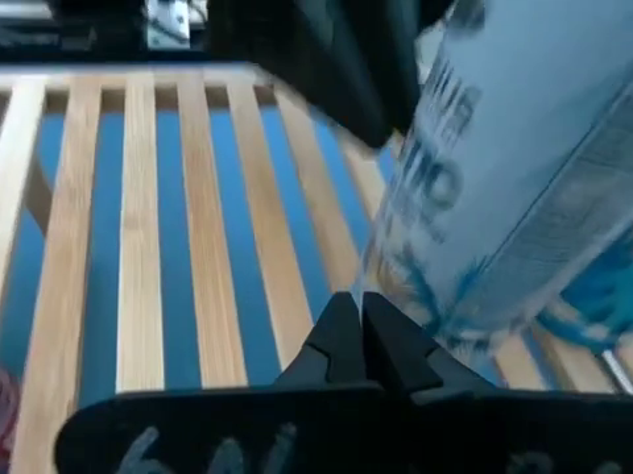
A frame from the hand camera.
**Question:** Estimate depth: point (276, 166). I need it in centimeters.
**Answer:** 23.6 centimeters.

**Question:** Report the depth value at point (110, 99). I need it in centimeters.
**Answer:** 23.1 centimeters.

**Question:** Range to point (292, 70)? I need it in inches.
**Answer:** 5.8 inches.

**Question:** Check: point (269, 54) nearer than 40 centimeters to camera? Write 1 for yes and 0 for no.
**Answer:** 1

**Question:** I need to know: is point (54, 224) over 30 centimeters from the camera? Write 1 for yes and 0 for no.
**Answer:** 0

